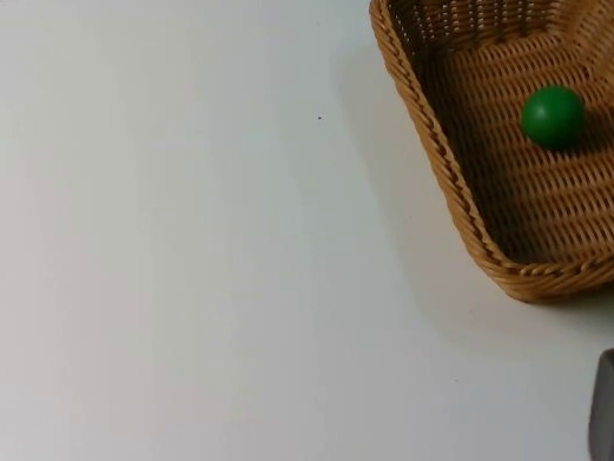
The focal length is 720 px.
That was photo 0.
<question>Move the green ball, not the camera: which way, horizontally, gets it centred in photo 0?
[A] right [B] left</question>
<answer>[B]</answer>
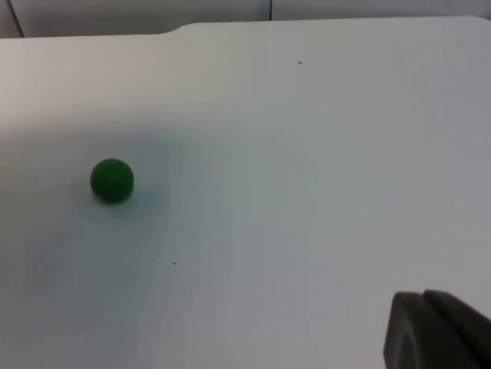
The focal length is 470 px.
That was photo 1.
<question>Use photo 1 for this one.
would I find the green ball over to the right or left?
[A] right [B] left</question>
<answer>[B]</answer>
